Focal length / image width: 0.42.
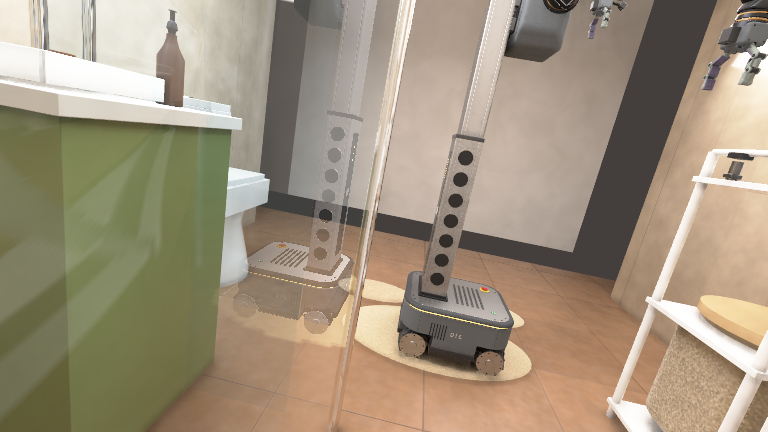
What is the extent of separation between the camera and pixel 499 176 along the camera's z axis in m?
3.795

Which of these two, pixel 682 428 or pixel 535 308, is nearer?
pixel 682 428

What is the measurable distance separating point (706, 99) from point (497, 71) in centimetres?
176.3

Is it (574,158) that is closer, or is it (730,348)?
(730,348)

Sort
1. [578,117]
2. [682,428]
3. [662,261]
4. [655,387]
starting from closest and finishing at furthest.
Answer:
1. [682,428]
2. [655,387]
3. [662,261]
4. [578,117]

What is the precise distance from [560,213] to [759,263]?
2.243 metres

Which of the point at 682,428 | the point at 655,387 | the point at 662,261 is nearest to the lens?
the point at 682,428

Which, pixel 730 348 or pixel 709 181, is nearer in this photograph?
pixel 730 348

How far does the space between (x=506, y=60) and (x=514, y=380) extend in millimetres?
3226

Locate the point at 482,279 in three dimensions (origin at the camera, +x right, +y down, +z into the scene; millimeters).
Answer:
(727, 468, 2506)

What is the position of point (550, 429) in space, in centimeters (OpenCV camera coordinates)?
(58.4, 74.9, 119.1)

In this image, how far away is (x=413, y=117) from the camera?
3.777 meters

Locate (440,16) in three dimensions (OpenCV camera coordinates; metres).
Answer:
(0.588, -2.078, 3.538)

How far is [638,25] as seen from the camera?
10.967ft

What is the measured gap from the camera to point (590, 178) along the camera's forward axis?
3.684 meters

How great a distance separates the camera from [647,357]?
5.958 ft

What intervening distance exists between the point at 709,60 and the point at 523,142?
166.1 centimetres

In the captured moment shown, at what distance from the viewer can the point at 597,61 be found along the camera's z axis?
3449 millimetres

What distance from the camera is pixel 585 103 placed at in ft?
11.616

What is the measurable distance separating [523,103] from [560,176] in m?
0.892

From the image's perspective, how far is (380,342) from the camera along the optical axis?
1502 millimetres

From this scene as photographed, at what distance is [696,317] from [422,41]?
3.377 metres

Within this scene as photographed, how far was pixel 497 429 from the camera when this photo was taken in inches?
45.21
